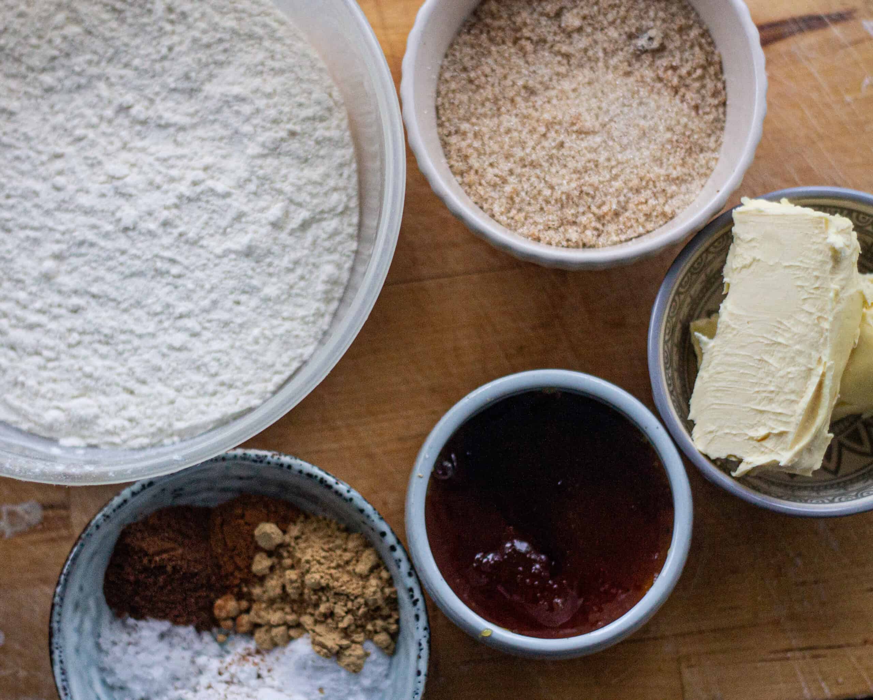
The bowl of dark syrup at (550, 513) measures 3.5 inches across.
From one end to the other, the block of butter at (778, 338) is roughly 3.1 inches.
The camera is separated from the bowl of dark syrup at (550, 513) by 14.1 inches.
The light blue ceramic bowl at (214, 491) is roughly 4.3 inches across.
Measured along its longest side, the larger of the ground cinnamon at (187, 559) and the bowl of ground spices at (238, 592) is the bowl of ground spices.
Relative to the camera, the block of butter at (778, 338) sits at a depth of 13.5 inches.
A grasp on the block of butter at (778, 338) requires a jaw opening of about 1.8 inches.
